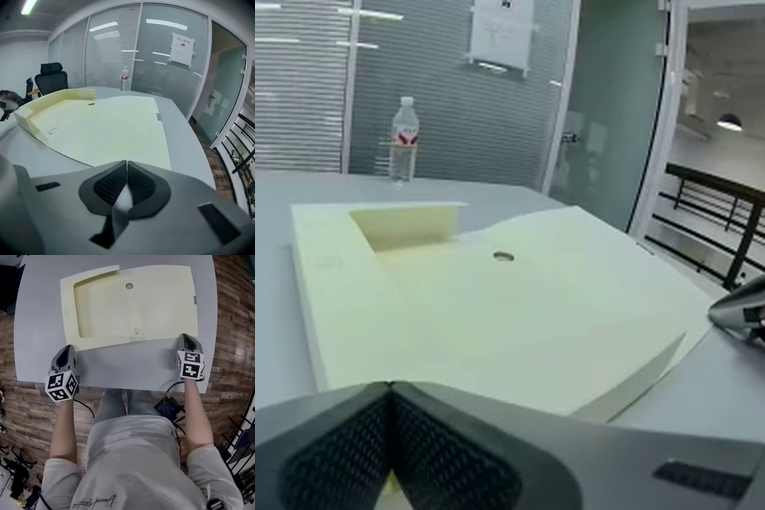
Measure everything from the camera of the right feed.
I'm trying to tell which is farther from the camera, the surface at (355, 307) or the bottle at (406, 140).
The bottle at (406, 140)
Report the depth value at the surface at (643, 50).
192.6 cm
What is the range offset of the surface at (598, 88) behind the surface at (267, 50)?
145.4 cm
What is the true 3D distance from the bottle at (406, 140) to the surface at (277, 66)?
79.7 cm
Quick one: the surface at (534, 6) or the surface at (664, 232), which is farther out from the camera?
The surface at (664, 232)
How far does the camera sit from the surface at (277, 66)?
80.2 cm
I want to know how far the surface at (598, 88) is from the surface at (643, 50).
43.0 cm
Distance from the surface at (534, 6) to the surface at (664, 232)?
172.5 cm
